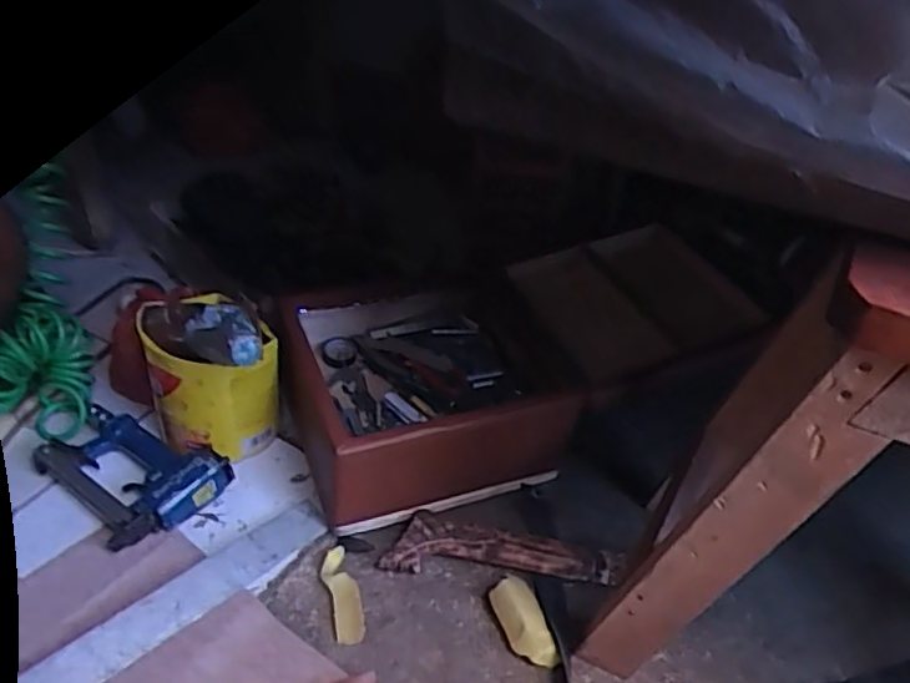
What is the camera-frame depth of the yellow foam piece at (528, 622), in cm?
74.2
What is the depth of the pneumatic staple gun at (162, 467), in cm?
84.0
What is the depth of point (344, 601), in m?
0.76
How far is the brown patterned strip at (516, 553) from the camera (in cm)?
81.1
